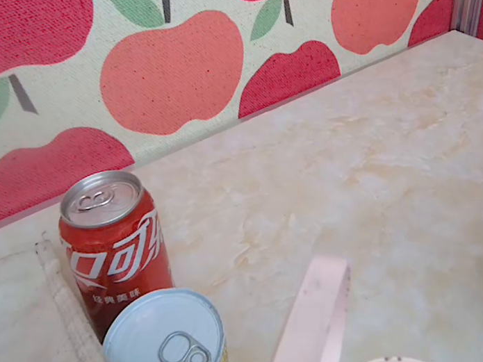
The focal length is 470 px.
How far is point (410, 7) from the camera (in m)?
0.765
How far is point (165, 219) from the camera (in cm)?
46.2
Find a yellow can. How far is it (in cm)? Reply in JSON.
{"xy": [166, 350], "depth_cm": 28.1}
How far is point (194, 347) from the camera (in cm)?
28.3
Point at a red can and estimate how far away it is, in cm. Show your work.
Pixel: (110, 220)
Edge pixels: (68, 264), (162, 241)
Apparent size = √((162 - 68)² + (264 - 241)²) = 97 px
Physical size ≈ 6.1 cm
Depth = focal length · physical size / apparent size = 470 · 6.1 / 97 = 29.6 cm
